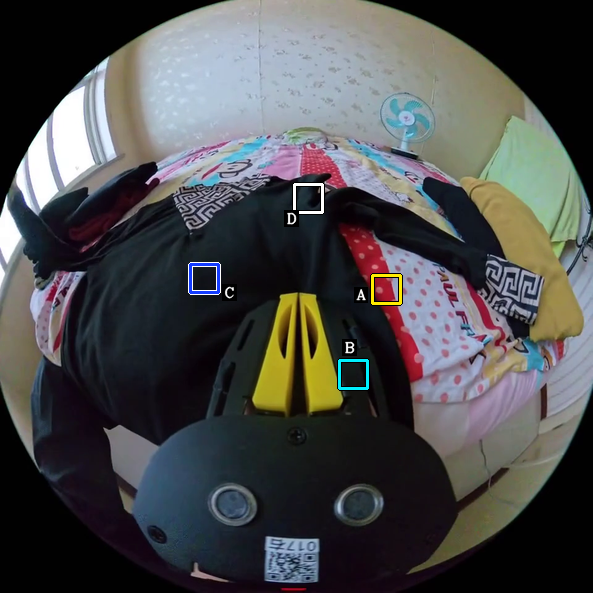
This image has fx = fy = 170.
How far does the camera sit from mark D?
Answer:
The camera is separated from mark D by 21.4 centimeters.
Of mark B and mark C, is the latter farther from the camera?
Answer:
yes
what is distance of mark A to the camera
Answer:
Relative to the camera, mark A sits at a depth of 15.1 centimeters.
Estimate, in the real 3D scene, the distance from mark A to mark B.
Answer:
The distance from mark A to mark B is 11.1 centimeters.
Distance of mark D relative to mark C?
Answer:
distance from mark C to mark D is roughly 17.2 centimeters
